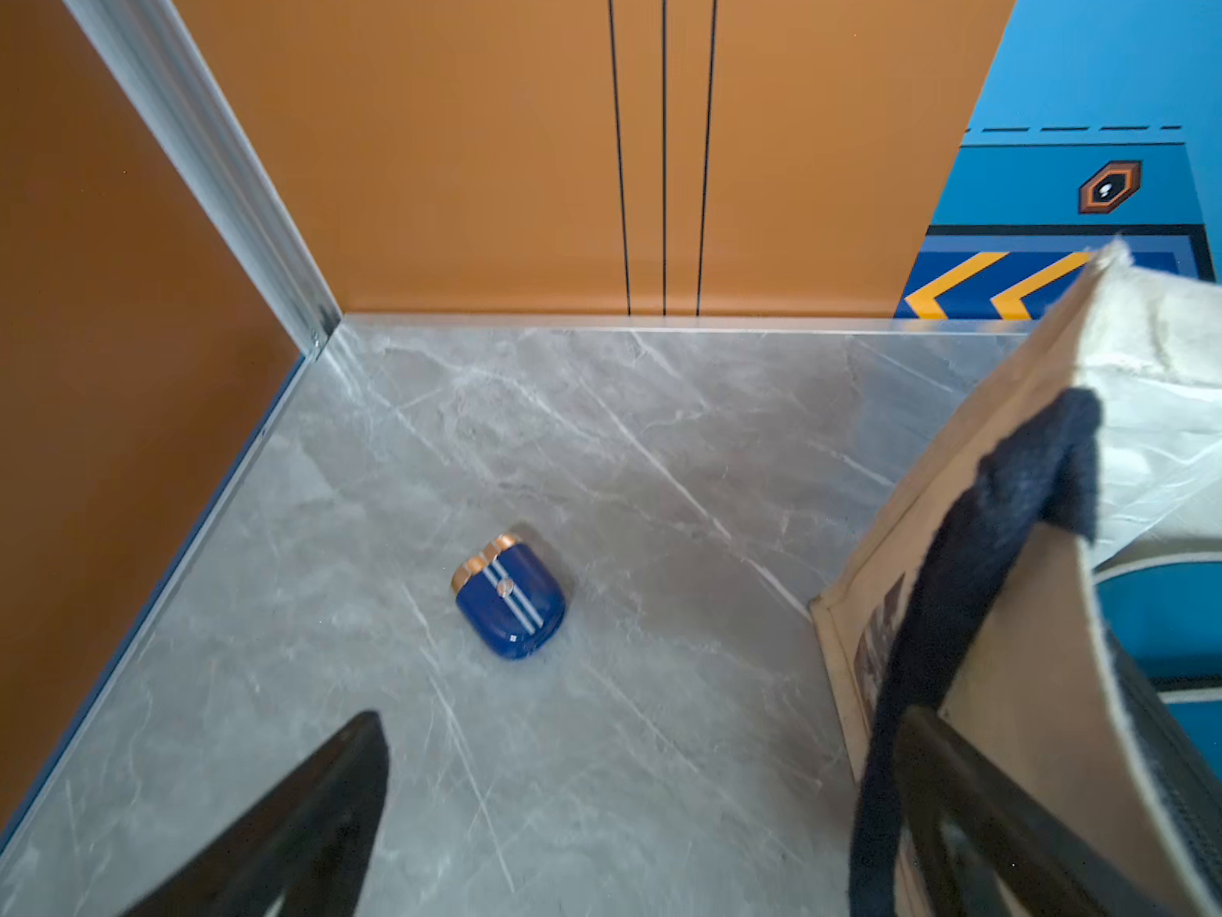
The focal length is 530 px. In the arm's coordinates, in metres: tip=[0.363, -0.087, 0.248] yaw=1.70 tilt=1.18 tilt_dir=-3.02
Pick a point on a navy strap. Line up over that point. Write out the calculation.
Navy strap: pixel (992, 530)
Spot straight below the gripper: (646, 856)
Gap right in the image: about 0.070 m
Gap up in the image: about 0.031 m
Image right, in the arm's axes = (cos(yaw), sin(yaw)) = (cos(1.70), sin(1.70)) = (-0.129, 0.992)
Image up, in the arm's axes = (-sin(yaw), cos(yaw)) = (-0.992, -0.129)
Move = gap right * image right + gap up * image up = 0.070 * (-0.129, 0.992) + 0.031 * (-0.992, -0.129) = (-0.040, 0.065) m
Target = tip + move = (0.363, -0.087) + (-0.040, 0.065) = (0.323, -0.022) m
Length of the move = sqrt((-0.040)^2 + 0.065^2) = 0.076 m
Already lined up (within 0.02 m)? 0.076 >= 0.02, so no
